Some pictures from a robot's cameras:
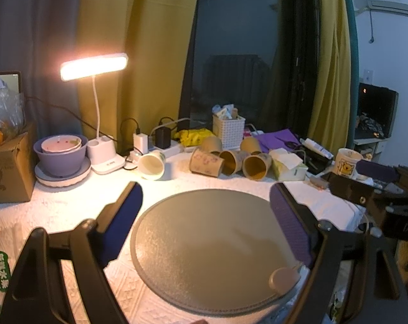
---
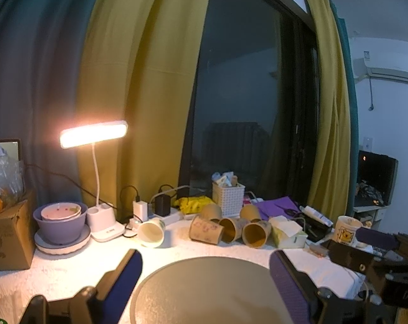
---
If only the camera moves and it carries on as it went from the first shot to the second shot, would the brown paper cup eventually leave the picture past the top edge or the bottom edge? the bottom edge
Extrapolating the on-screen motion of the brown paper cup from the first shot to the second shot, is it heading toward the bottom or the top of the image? the bottom
